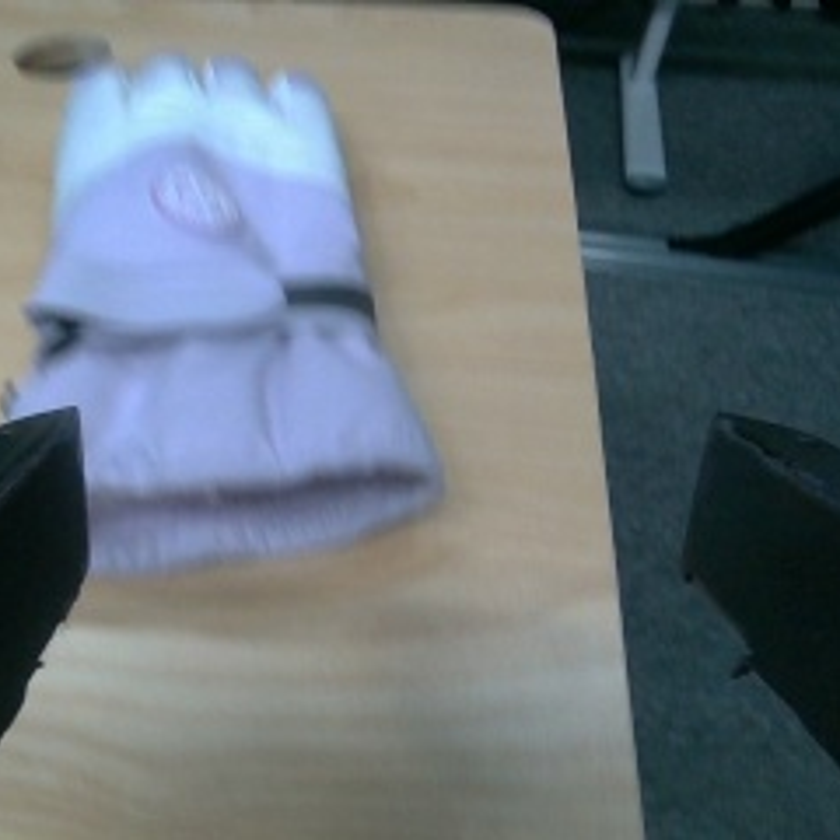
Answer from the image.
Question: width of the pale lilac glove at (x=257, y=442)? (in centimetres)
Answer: Just about 9.7 cm.

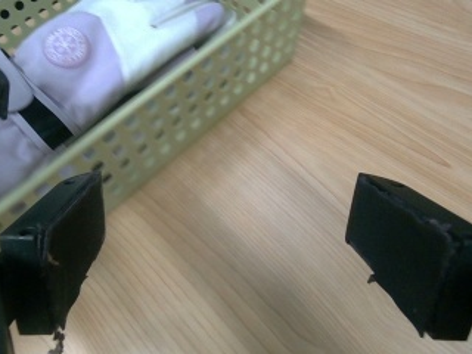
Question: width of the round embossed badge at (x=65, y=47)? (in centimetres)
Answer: Just about 2.9 cm.

